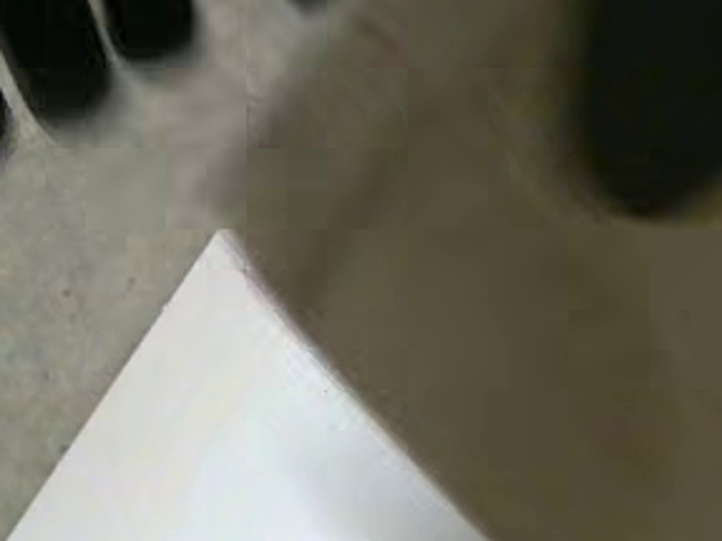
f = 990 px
For this image, is the surface at (240, 496) less than 40 centimetres away from the camera? Yes.
If you measured straight from the surface at (172, 343) to the surface at (38, 356) with a ruler, what would you get? It comes to 8.5 centimetres.
Depth check: is the surface at (28, 184) in front of the surface at (355, 459) from the camera's point of view? No.
If I drew a straight line from the surface at (355, 459) to the surface at (28, 184), how long would it be? Looks like 30.3 centimetres.
What distance is the surface at (172, 343) from the camera at? Depth: 50.3 centimetres.
If you measured from the camera, would the surface at (134, 456) or the surface at (38, 356) be closer? The surface at (134, 456), it seems.
